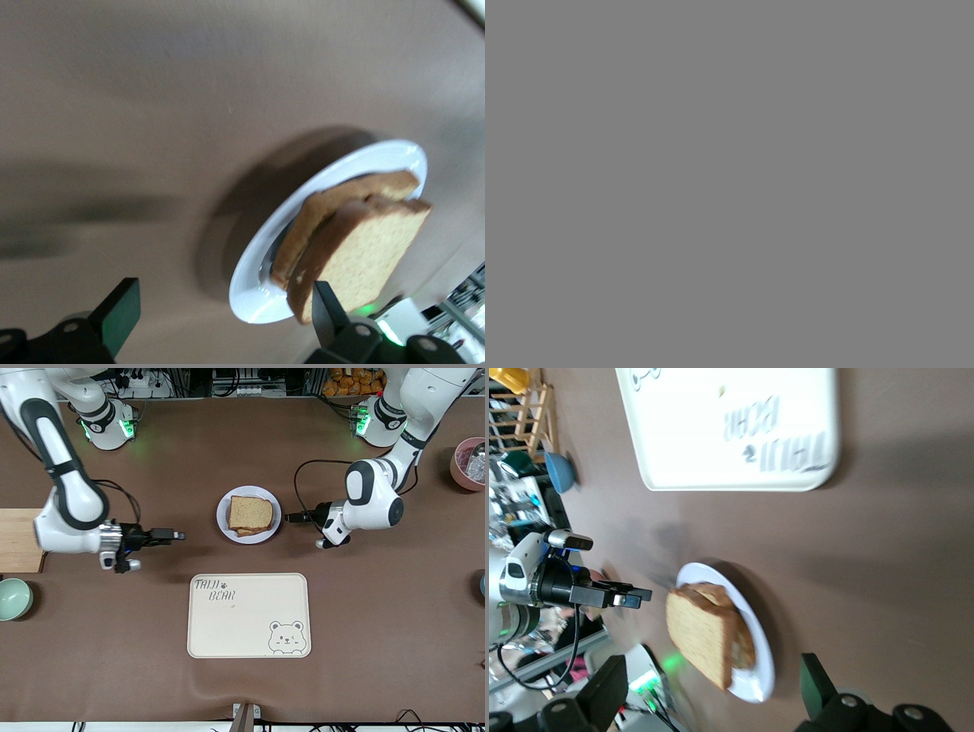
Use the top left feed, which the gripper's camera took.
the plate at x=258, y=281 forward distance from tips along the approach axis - 9 cm
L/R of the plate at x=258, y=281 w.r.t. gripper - Right
